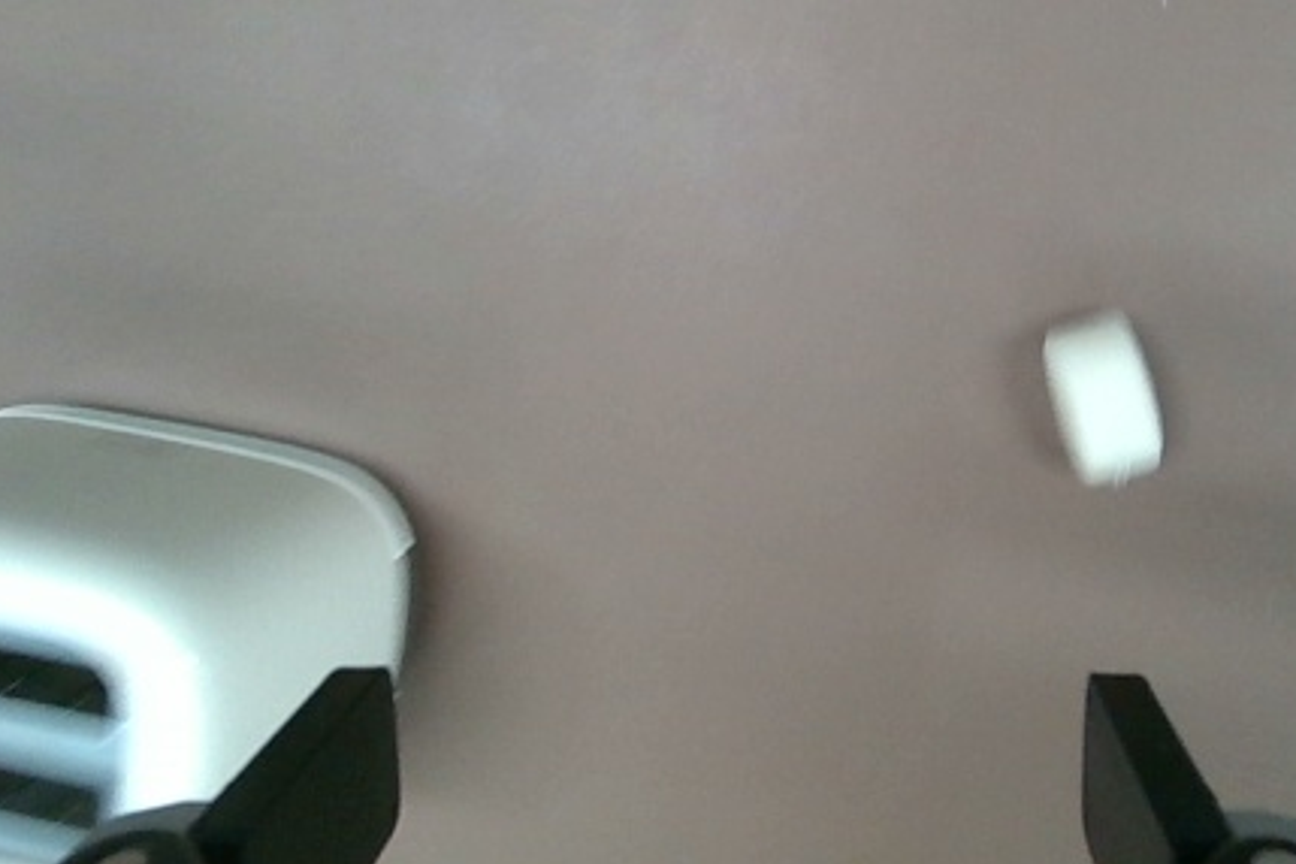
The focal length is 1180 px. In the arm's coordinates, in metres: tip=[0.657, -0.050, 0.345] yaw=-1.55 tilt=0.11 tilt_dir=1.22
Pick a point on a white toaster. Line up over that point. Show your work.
White toaster: pixel (95, 605)
Spot straight below the gripper: (870, 401)
Gap right in the picture ≈ -0.250 m
Gap up in the picture ≈ -0.046 m
Picture right, in the arm's axes = (cos(yaw), sin(yaw)) = (cos(-1.55), sin(-1.55)) = (0.021, -1.000)
Picture up, in the arm's axes = (-sin(yaw), cos(yaw)) = (1.000, 0.021)
Move = gap right × picture right + gap up × picture up = -0.250 × (0.021, -1.000) + (-0.046) × (1.000, 0.021) = (-0.051, 0.249) m
Target = tip + move = (0.657, -0.050) + (-0.051, 0.249) = (0.606, 0.199) m
Distance to move = √((-0.051)² + 0.249²) = 0.254 m
Lined up to begin with (within 0.02 m)? 0.254 ≥ 0.02, so no
